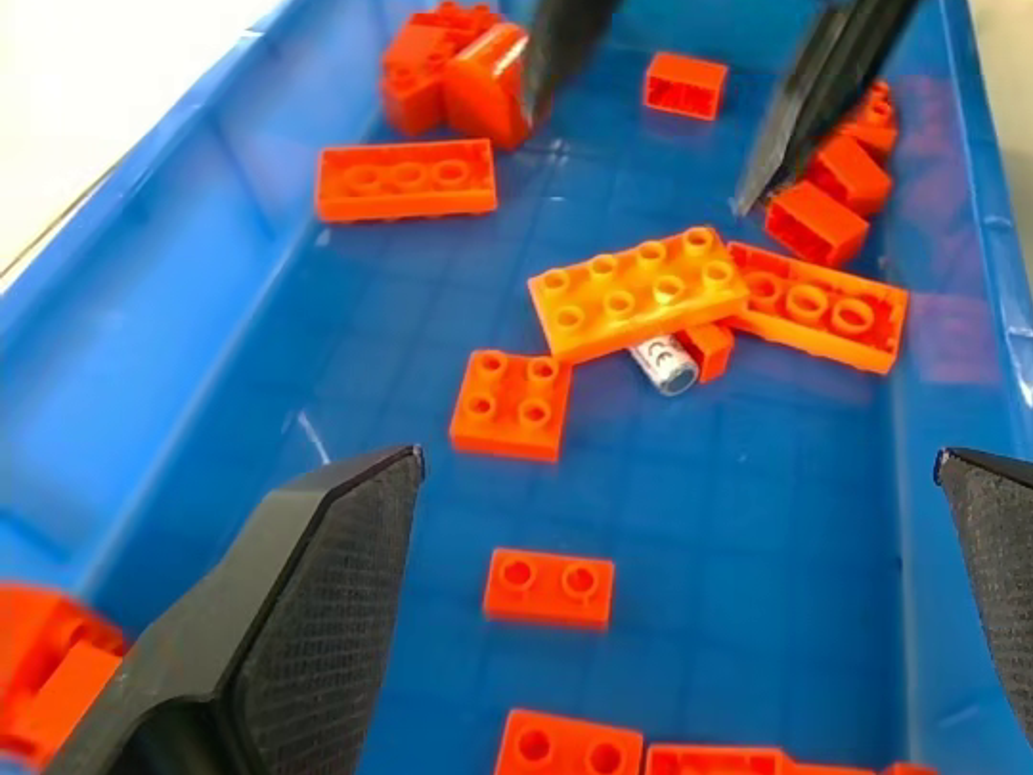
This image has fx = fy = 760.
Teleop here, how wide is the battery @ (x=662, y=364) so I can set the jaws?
roughly 1.4 centimetres
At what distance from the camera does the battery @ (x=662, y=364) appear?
roughly 22.2 centimetres
